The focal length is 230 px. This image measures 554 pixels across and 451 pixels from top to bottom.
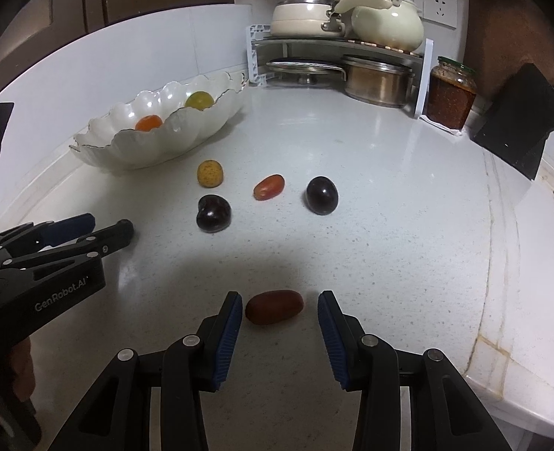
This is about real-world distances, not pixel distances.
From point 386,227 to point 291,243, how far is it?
78 mm

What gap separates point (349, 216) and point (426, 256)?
7.0 centimetres

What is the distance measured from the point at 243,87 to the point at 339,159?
157mm

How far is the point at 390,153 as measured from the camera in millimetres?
254

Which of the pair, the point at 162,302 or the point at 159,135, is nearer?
the point at 162,302

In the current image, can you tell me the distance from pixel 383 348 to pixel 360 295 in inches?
2.66

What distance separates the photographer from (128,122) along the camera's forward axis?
33.0 centimetres

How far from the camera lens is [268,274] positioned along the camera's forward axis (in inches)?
5.77

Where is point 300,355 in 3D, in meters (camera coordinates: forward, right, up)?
(0.109, 0.013, -0.070)

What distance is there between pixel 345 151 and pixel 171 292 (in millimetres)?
232

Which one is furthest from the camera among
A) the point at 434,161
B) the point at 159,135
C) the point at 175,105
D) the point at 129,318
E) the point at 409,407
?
the point at 175,105

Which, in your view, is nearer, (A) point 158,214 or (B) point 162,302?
(B) point 162,302

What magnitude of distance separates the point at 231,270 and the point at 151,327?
6.7cm

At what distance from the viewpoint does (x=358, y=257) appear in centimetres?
15.1

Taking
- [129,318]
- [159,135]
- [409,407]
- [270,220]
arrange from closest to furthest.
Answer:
[409,407], [129,318], [270,220], [159,135]

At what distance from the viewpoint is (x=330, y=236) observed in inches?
6.53

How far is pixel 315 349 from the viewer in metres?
0.111

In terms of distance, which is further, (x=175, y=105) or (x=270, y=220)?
(x=175, y=105)

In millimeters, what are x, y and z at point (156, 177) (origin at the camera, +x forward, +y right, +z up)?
(239, -142, 57)

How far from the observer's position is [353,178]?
8.44 inches

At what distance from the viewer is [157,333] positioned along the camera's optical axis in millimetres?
118

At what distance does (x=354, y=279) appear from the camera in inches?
5.51

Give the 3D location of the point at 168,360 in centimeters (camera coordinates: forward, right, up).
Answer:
(6.0, -3.6, -4.4)
